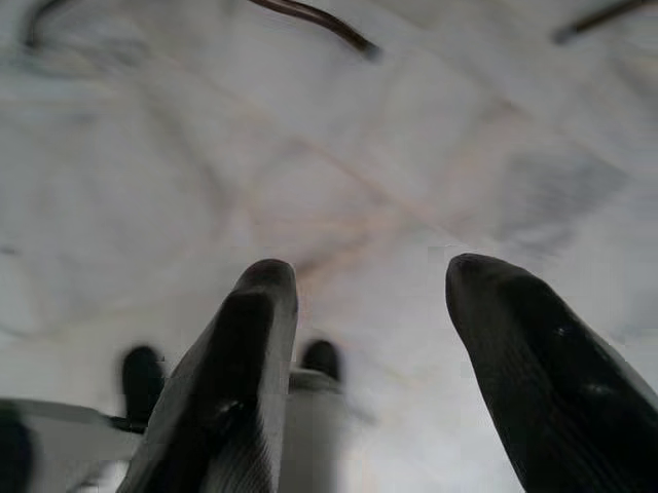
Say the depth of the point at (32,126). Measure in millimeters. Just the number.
798
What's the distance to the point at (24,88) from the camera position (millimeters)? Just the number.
807
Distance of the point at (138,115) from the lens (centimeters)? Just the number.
78.0
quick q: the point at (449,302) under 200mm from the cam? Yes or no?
Yes
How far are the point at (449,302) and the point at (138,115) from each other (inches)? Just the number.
32.3
